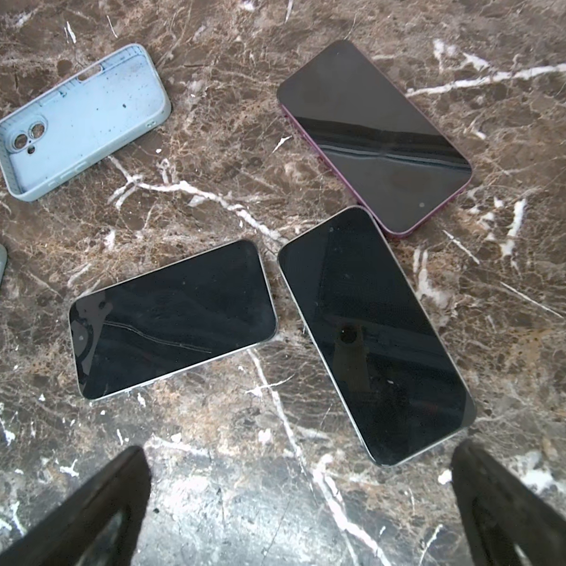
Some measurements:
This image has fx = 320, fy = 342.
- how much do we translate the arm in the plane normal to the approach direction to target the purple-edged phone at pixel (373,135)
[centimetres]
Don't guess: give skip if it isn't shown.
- 5.3 cm to the right, 7.3 cm up
